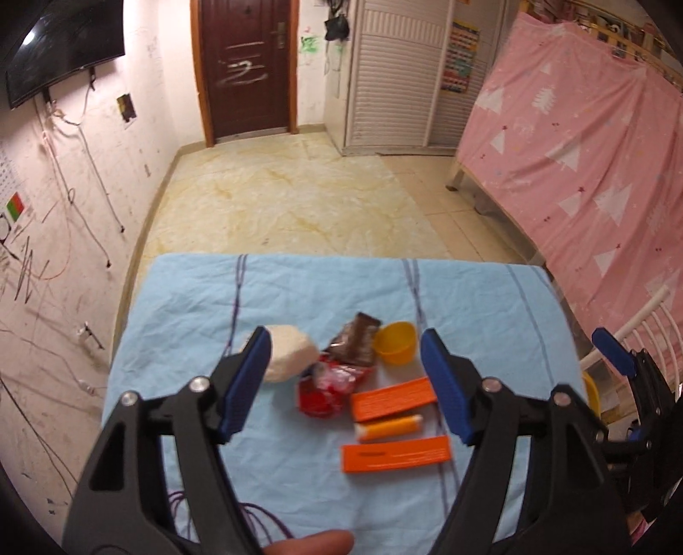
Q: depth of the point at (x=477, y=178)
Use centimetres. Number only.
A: 150.5
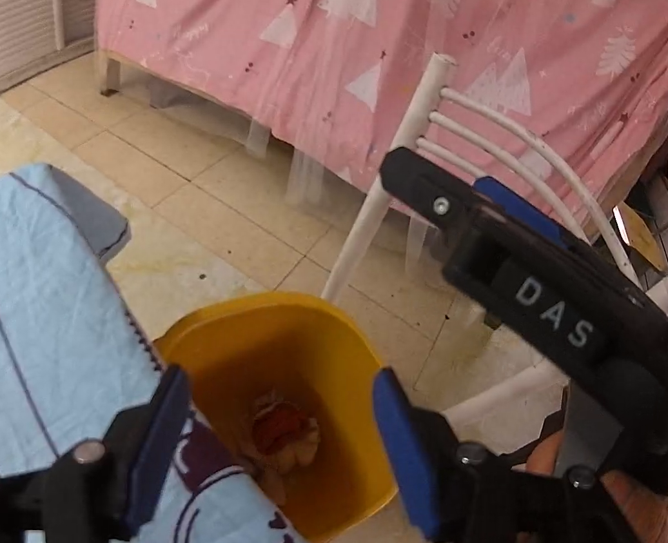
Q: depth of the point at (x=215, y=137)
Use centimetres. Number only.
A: 150.4
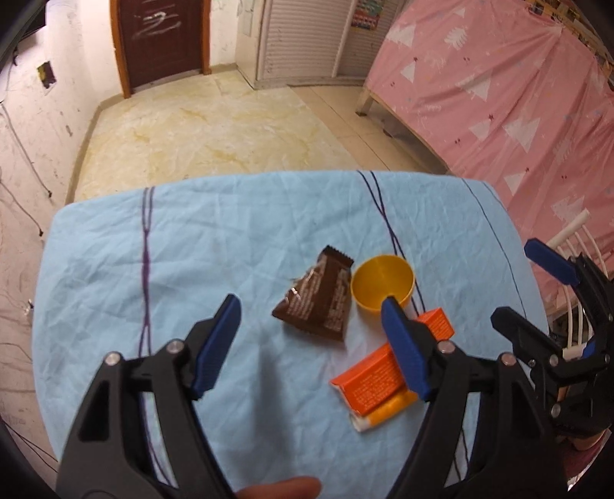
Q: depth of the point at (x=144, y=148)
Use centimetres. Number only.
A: 114.3
